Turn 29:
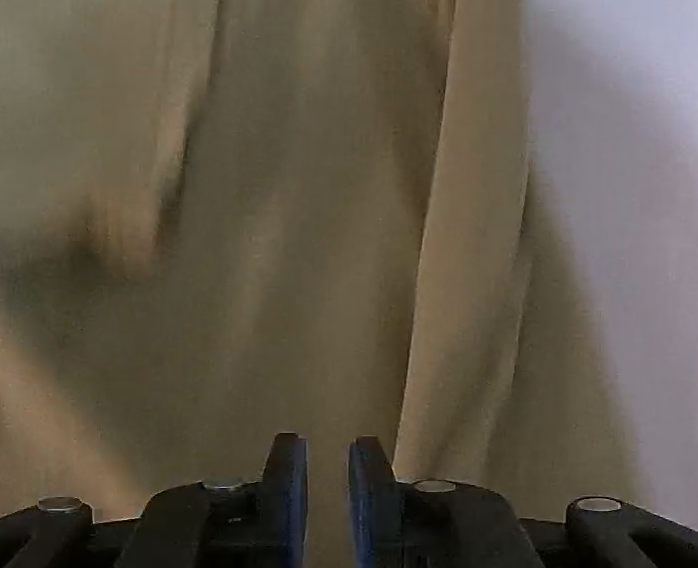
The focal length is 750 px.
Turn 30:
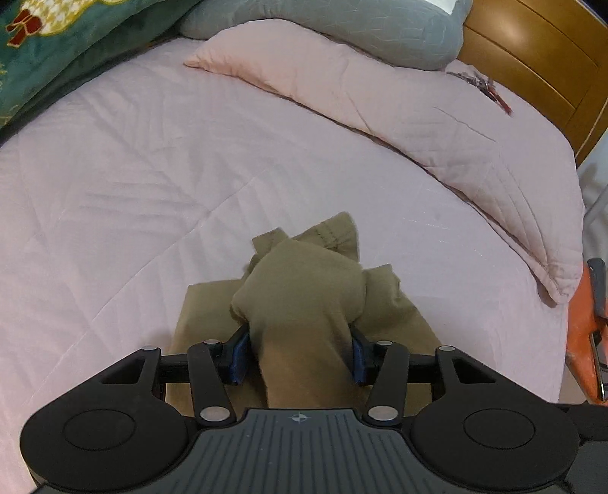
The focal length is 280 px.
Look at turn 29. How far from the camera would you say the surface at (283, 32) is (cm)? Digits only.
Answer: 24.3
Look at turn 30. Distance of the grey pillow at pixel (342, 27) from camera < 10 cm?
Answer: Nope.
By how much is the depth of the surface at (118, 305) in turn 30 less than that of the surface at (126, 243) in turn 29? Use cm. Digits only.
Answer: 4.9
